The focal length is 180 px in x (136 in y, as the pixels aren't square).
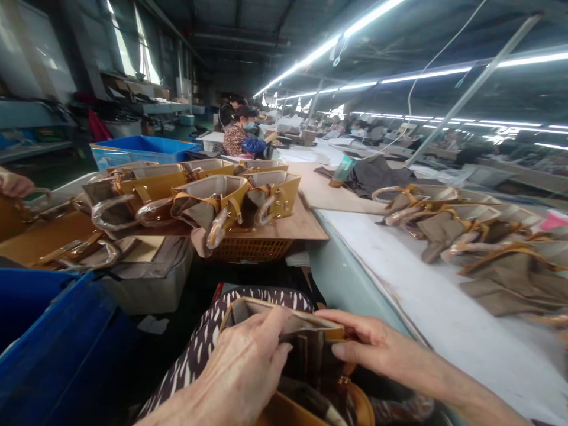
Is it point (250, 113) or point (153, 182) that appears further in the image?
point (250, 113)

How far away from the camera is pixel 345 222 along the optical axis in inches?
28.24

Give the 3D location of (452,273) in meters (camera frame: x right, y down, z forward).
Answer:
(0.467, 0.223, 0.585)

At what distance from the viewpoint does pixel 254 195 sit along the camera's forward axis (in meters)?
0.516

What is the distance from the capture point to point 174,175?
46.3cm

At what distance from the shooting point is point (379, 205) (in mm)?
902

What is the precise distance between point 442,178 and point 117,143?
285.3 centimetres

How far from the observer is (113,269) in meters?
0.462

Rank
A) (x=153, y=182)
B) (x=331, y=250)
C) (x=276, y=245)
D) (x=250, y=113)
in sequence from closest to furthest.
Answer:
(x=153, y=182) → (x=331, y=250) → (x=276, y=245) → (x=250, y=113)

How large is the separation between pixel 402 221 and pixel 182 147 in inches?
66.73

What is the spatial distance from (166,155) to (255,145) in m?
0.761

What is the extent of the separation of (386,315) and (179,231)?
1.855 feet

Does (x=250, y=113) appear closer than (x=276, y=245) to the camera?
No

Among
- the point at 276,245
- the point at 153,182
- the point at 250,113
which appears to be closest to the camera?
the point at 153,182

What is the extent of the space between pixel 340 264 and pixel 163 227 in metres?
0.515

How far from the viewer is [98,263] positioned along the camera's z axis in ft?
1.441

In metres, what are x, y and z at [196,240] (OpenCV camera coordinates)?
(-0.209, 0.087, 0.423)

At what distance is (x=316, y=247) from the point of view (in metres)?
0.732

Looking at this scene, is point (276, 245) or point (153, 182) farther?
point (276, 245)

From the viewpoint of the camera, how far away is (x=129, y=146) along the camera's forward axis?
1.396 m

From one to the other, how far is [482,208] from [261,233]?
2.433 ft

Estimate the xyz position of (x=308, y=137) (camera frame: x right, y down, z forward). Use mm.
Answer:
(288, -1173, 2145)

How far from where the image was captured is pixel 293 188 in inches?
23.77
